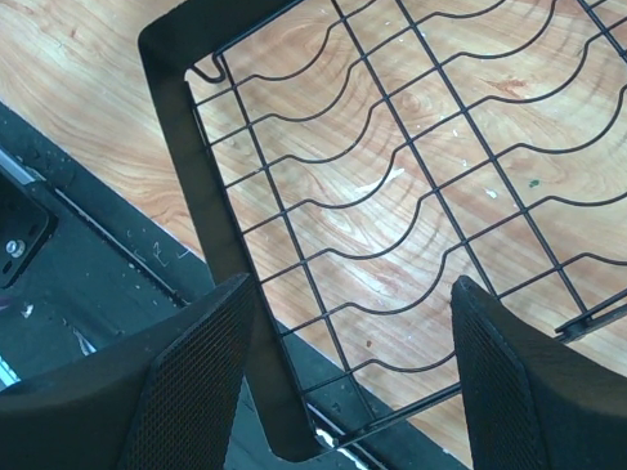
**Compare the depth of the surface at (475, 247) and the surface at (547, 340); which is closer to the camera?
[A] the surface at (475, 247)
[B] the surface at (547, 340)**
[B] the surface at (547, 340)

**Compare the depth of the surface at (616, 139) and the surface at (341, 12); which is closer to the camera?
[A] the surface at (341, 12)
[B] the surface at (616, 139)**
[B] the surface at (616, 139)

**Compare the depth of the surface at (619, 156) and the surface at (70, 104); which is closer to the camera?
[A] the surface at (619, 156)
[B] the surface at (70, 104)**
[A] the surface at (619, 156)

**Kindly provide the distance between the surface at (475, 247) and the surface at (547, 340).
[A] 0.226 metres
[B] 0.102 metres
[C] 0.336 metres
[D] 0.152 metres**
[A] 0.226 metres

**The surface at (586, 246) is less than 0.4 metres from camera, true?
[A] Yes
[B] No**
[A] Yes

**Length of the straight line joining the surface at (341, 12) and the surface at (619, 156)?
[A] 0.207 metres
[B] 0.107 metres
[C] 0.400 metres**
[A] 0.207 metres

